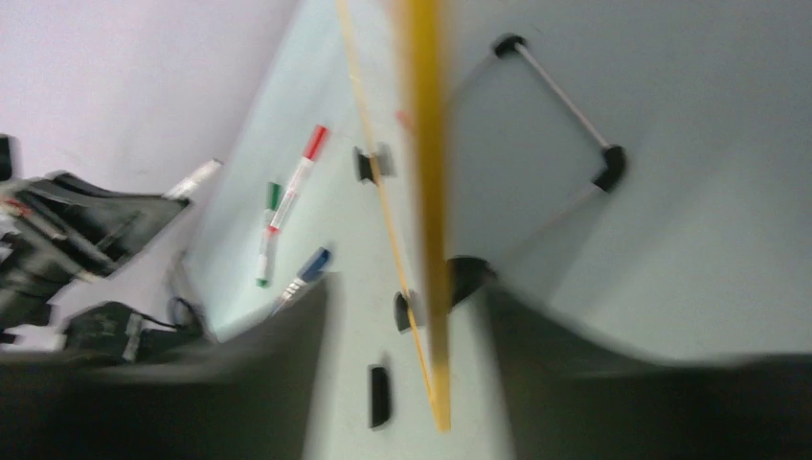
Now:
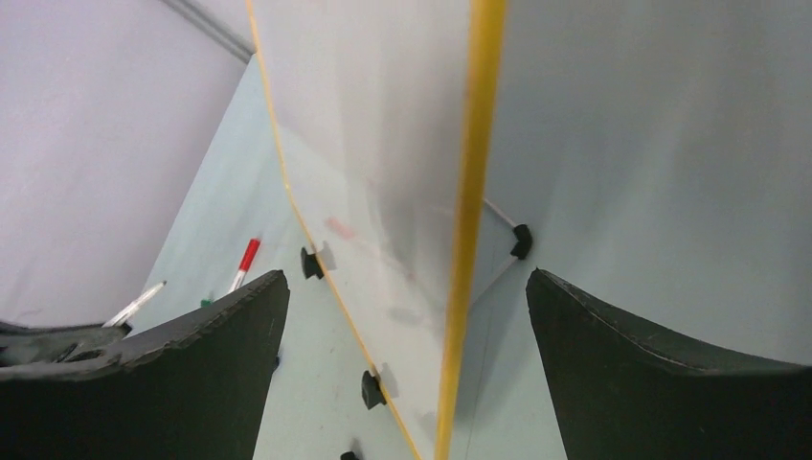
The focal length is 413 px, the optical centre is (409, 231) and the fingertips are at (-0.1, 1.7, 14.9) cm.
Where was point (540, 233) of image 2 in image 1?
[635, 160]
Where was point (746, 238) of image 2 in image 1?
out of view
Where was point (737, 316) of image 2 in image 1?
out of view
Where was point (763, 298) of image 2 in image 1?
out of view
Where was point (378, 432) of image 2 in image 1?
[405, 355]
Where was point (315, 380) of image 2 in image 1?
[357, 286]
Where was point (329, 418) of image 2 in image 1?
[365, 324]
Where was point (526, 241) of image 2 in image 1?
[616, 168]
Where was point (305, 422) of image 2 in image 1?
[344, 324]
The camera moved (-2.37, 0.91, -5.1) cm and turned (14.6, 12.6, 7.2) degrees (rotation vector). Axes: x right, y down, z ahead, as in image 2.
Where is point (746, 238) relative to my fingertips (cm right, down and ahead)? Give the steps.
Same point in image 1: out of view, so can't triangulate
Depth by eye ~ 21.3 cm
Right of the camera ~ 17.6 cm
Down from the camera ~ 0.3 cm
From the fingertips = (right, down, depth) - fingertips = (17.6, 0.3, 21.3) - (-0.1, 1.7, 14.9) = (17.7, -1.4, 6.4) cm
Between the fingers? no
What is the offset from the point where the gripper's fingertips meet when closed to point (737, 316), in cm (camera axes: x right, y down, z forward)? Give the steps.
Same point in image 1: out of view, so can't triangulate
Depth by eye ~ 20.3 cm
Right of the camera ~ 16.4 cm
Down from the camera ~ 4.2 cm
From the fingertips = (right, down, depth) - fingertips = (16.4, 4.2, 20.3) - (-0.1, 1.7, 14.9) = (16.5, 2.5, 5.4) cm
Between the fingers? no
